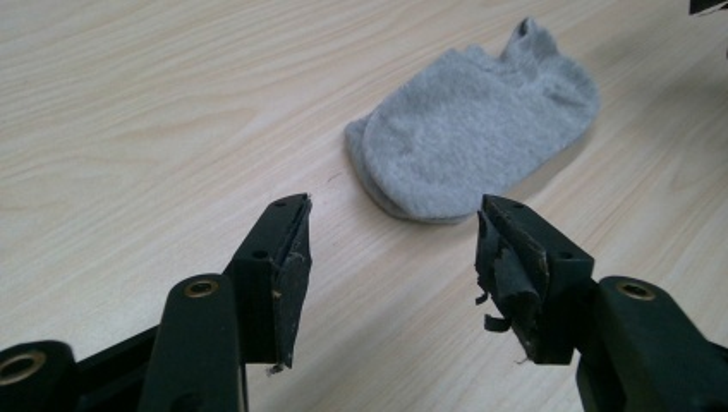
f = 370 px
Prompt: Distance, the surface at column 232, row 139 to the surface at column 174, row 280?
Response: Roughly 0.075 m

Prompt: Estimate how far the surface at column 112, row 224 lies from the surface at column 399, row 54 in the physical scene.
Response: Roughly 0.186 m

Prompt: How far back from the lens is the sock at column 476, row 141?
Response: Roughly 0.191 m

